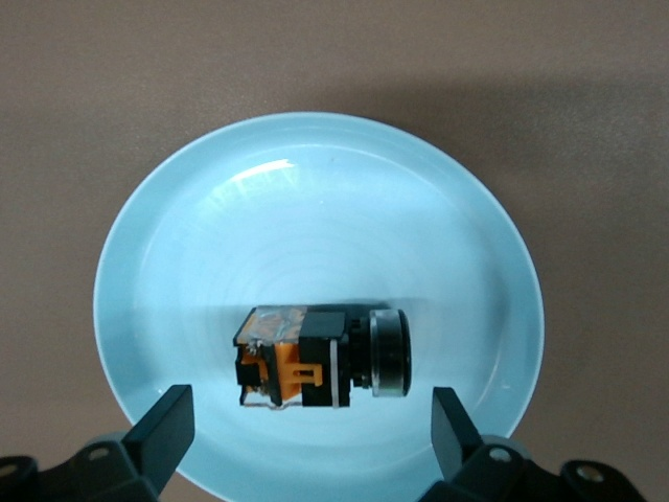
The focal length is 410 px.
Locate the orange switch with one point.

(319, 361)

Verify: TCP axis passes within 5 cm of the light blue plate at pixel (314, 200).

No.

